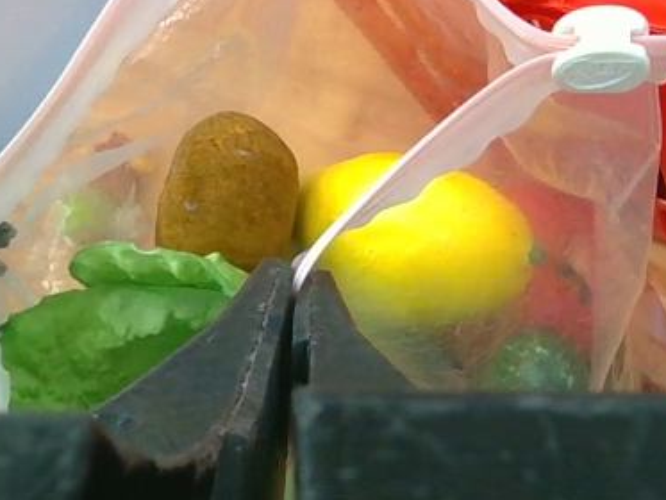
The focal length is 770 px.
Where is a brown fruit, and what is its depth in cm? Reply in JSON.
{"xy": [225, 209], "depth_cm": 22.5}
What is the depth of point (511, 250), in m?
0.221
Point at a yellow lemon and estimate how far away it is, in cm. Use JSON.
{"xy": [431, 268], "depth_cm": 21.4}
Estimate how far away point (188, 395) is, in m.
0.083
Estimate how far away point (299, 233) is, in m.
0.242
